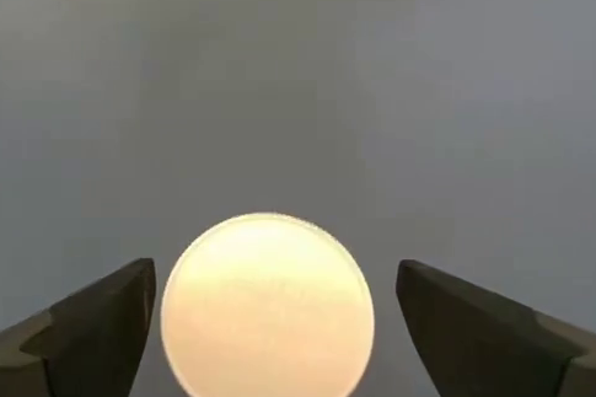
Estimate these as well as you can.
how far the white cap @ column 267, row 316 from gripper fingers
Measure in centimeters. 2.5 centimeters
